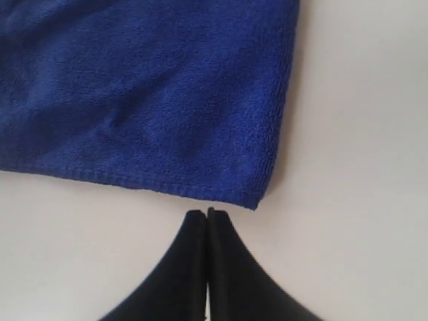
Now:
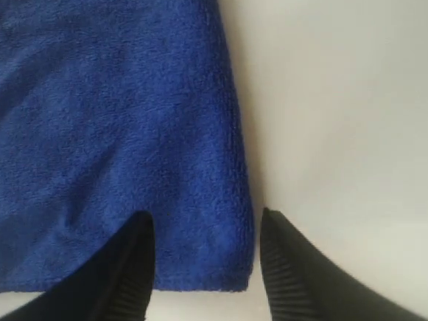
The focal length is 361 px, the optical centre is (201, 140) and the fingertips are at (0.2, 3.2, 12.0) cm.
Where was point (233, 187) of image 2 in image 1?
[268, 126]
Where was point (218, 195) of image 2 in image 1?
[253, 131]
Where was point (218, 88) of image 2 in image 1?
[281, 44]
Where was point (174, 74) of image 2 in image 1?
[249, 23]
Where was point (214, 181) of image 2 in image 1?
[253, 119]
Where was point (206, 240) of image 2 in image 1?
[231, 165]
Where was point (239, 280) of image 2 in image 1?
[251, 201]
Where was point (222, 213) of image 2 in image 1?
[252, 146]
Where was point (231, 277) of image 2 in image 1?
[248, 195]
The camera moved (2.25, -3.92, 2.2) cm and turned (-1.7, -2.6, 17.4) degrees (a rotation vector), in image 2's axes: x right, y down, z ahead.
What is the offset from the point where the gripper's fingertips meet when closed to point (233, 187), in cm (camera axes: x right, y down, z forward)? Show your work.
Match in image 1: (268, 126)
Lens distortion: small
Corrected for the turn = (268, 126) rotated by (1.7, 2.6, -17.4) degrees = (276, 93)
Shift in y = 93 - 187 = -94 px
Pixels from centre = 93 - 140 = -47 px
Depth = (focal length · move down - pixels from centre · move ahead) / shift = (361 · (-3.92) - (-47) · 2.2) / (-94) = (-1415.12 - (-103.4)) / (-94) = -1311.72 / (-94) = 14.0 cm
Right of the camera = (x - centre x) · depth / focal length = (233 - 201) · 14.0 / 361 = 1.2 cm
Down from the camera = (y - centre y) · depth / focal length = (187 - 140) · 14.0 / 361 = 1.8 cm
Offset = (right, down, depth) - fingertips = (1.2, 1.8, 14.0) - (0.2, 3.2, 12.0) = (1.0, -1.4, 2.0) cm
If I closed now, would that point be between the fingertips? no
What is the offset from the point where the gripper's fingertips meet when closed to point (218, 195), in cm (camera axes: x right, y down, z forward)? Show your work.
Match in image 1: (253, 131)
Lens distortion: small
Corrected for the turn = (253, 131) rotated by (1.7, 2.6, -17.4) degrees = (263, 103)
Shift in y = 103 - 195 = -92 px
Pixels from centre = 103 - 140 = -37 px
Depth = (focal length · move down - pixels from centre · move ahead) / shift = (361 · (-3.92) - (-37) · 2.2) / (-92) = (-1415.12 - (-81.4)) / (-92) = -1333.72 / (-92) = 14.5 cm
Right of the camera = (x - centre x) · depth / focal length = (218 - 201) · 14.5 / 361 = 0.7 cm
Down from the camera = (y - centre y) · depth / focal length = (195 - 140) · 14.5 / 361 = 2.2 cm
Offset = (right, down, depth) - fingertips = (0.7, 2.2, 14.5) - (0.2, 3.2, 12.0) = (0.5, -1.0, 2.5) cm
If I closed now, would that point be between the fingertips? no
